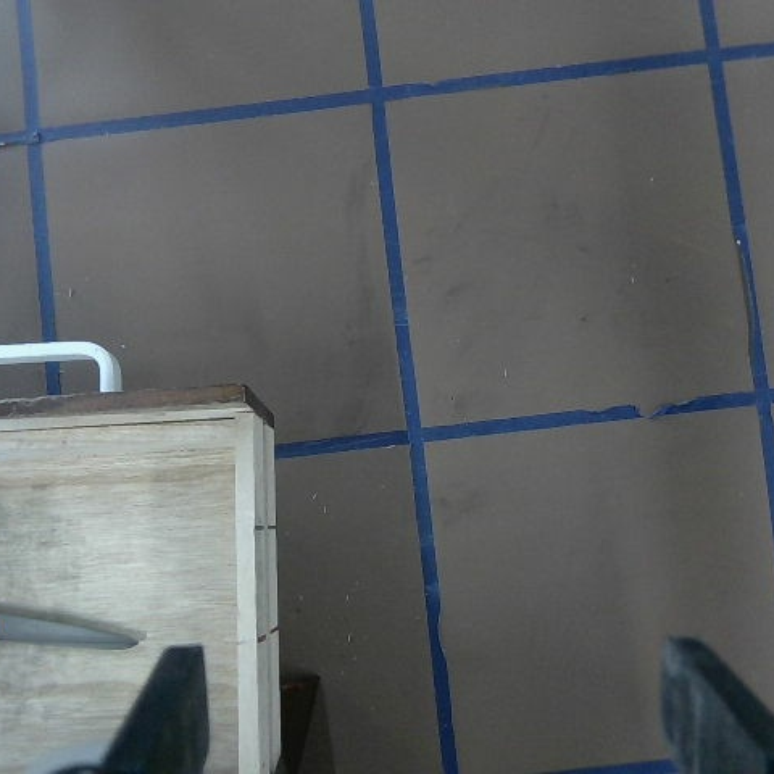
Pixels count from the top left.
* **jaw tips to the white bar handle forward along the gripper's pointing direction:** 9.1 inches
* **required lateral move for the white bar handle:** left
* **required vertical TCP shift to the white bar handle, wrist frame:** up 2.1 inches
